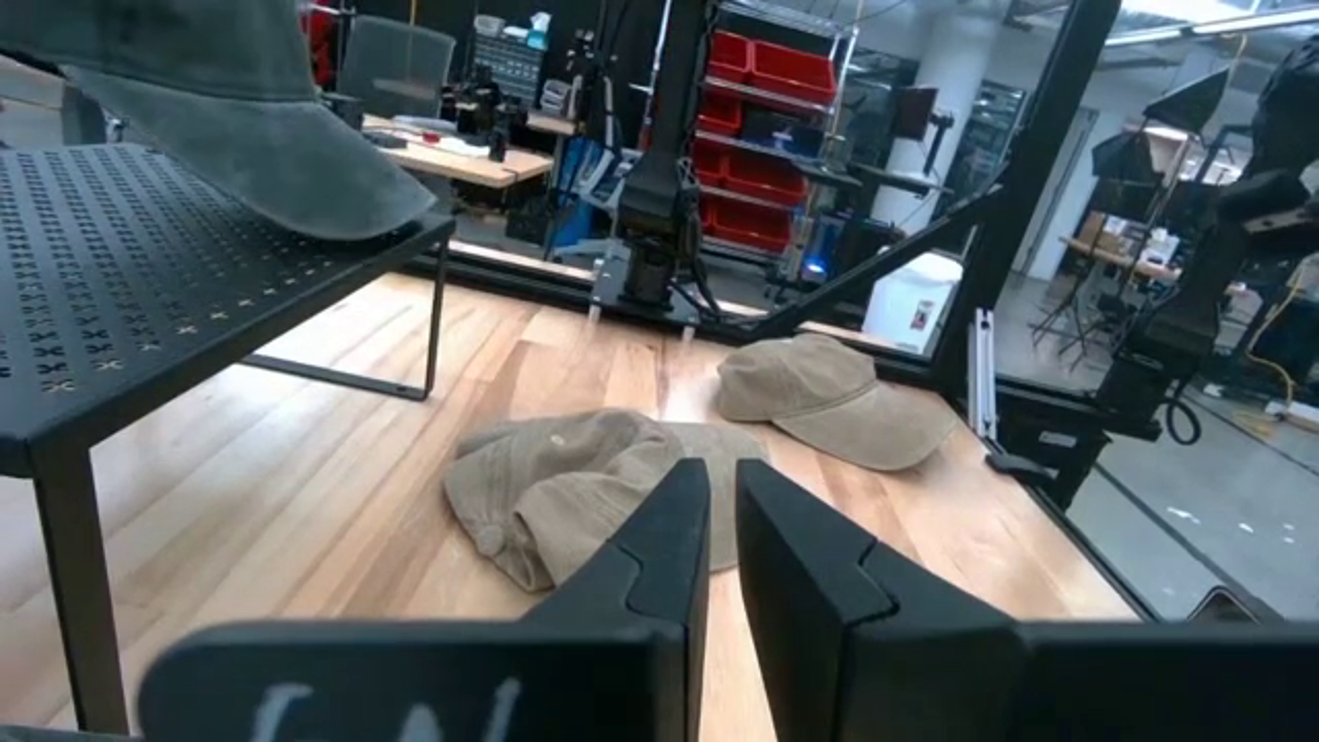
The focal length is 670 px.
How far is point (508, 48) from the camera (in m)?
4.462
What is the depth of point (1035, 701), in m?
0.036
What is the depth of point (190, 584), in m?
0.289
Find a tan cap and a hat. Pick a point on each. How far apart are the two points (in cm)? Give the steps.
Tan cap: at (584, 454), depth ≈ 39.2 cm
Hat: at (798, 382), depth ≈ 58.3 cm
Difference in the image plane ≈ 16.9 cm
Depth difference = 58.3 - 39.2 = 19.1 cm
Straight-line distance = sqrt(difference in the image plane^2 + depth difference^2) = sqrt(16.9^2 + 19.1^2) = 25.5 cm
